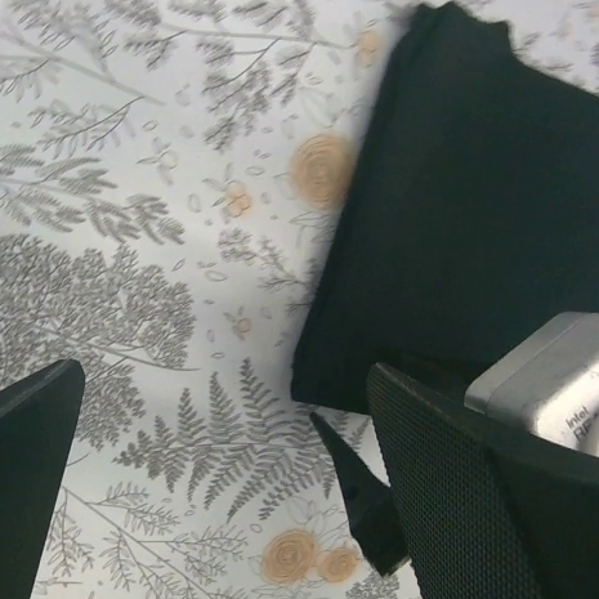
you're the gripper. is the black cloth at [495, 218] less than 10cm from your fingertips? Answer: No.
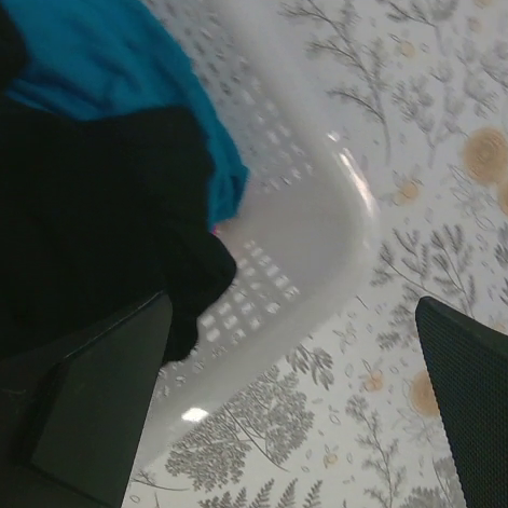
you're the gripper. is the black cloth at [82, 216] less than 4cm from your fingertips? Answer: No.
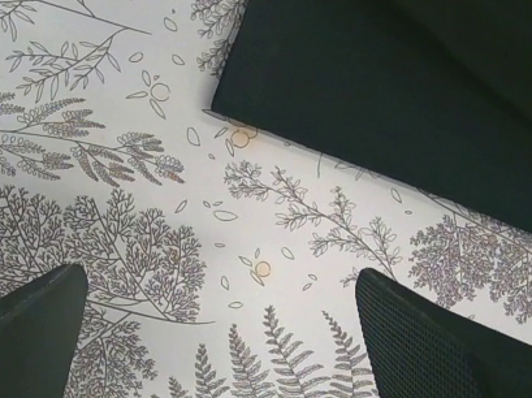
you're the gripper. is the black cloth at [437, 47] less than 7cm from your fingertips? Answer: No.
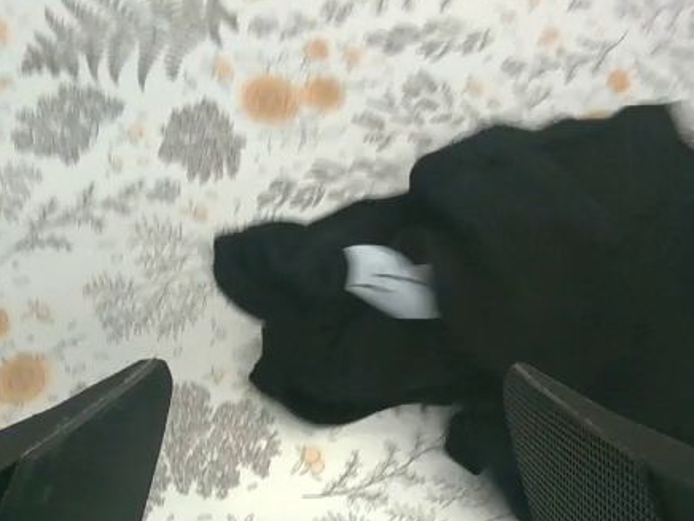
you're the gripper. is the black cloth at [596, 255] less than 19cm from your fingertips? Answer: No.
